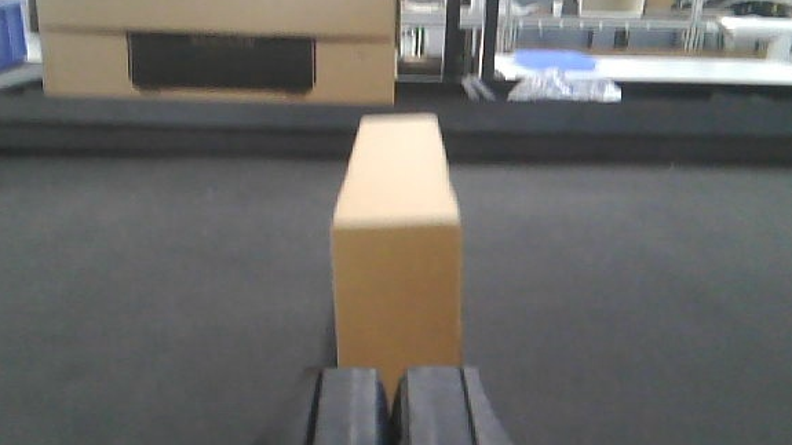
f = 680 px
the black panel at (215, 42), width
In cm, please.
7.5 cm

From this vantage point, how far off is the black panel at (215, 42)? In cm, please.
92.1 cm

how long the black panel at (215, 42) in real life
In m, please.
0.251 m

